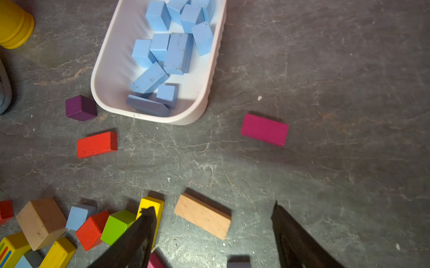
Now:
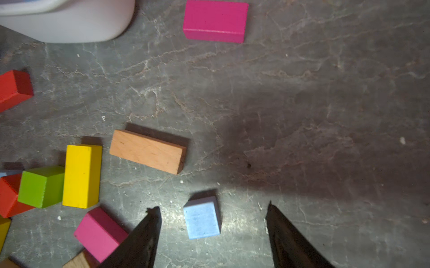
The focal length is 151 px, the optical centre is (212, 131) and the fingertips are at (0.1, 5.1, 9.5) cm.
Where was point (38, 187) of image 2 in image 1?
[118, 231]
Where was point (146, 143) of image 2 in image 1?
[203, 210]
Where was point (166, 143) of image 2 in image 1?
[218, 212]
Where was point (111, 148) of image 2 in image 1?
[175, 208]
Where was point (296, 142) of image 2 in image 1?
[316, 230]
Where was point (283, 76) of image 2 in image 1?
[308, 177]
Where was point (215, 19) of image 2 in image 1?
[264, 131]
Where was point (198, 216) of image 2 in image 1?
out of view
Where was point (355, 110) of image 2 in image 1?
[361, 215]
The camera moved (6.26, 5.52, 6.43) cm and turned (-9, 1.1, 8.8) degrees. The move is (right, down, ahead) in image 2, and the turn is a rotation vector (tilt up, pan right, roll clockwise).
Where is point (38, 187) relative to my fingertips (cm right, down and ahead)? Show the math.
Same point in image 1: (118, 231)
Lens distortion: small
Without the rotation = (118, 231) rotated by (9, -1.1, -8.8) degrees = (136, 213)
Shift in x = 136 - 38 = 98 px
Pixels from centre = 136 - 212 = -76 px
Depth = (focal length * move right - pixels from centre * move ahead) / shift = (151 * 6.26 - (-76) * 6.43) / 98 = (945.26 - (-488.68)) / 98 = 1433.94 / 98 = 14.6 cm
Right of the camera: about -16.9 cm
Down from the camera: about 5.1 cm
From the fingertips = (right, down, depth) - fingertips = (-16.9, 5.1, 14.6) - (0.1, 5.1, 9.5) = (-17.0, 0.0, 5.1) cm
Between the fingers? no
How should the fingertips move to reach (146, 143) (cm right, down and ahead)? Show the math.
Same point in image 1: (203, 210)
Lens distortion: small
Without the rotation = (203, 210) rotated by (9, -1.1, -8.8) degrees = (210, 183)
Shift in x = 210 - 146 = 64 px
Pixels from centre = 210 - 212 = -2 px
Depth = (focal length * move right - pixels from centre * move ahead) / shift = (151 * 6.26 - (-2) * 6.43) / 64 = (945.26 - (-12.86)) / 64 = 958.12 / 64 = 15.0 cm
Right of the camera = (x - centre x) * depth / focal length = (146 - 212) * 15.0 / 151 = -6.6 cm
Down from the camera = (y - centre y) * depth / focal length = (143 - 131) * 15.0 / 151 = 1.2 cm
From the fingertips = (right, down, depth) - fingertips = (-6.6, 1.2, 15.0) - (0.1, 5.1, 9.5) = (-6.7, -3.9, 5.5) cm
Between the fingers? no
